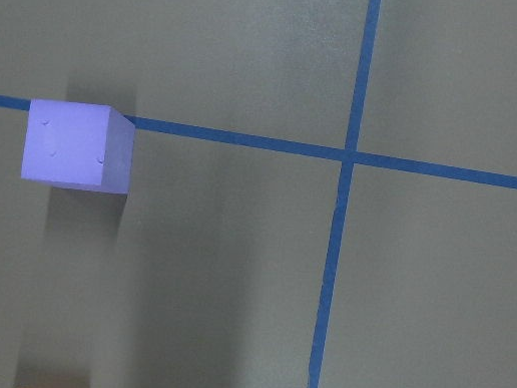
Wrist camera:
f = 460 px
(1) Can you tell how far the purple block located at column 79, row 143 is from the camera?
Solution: 34.0 cm.
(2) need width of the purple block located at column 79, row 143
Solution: I'd estimate 7.9 cm.
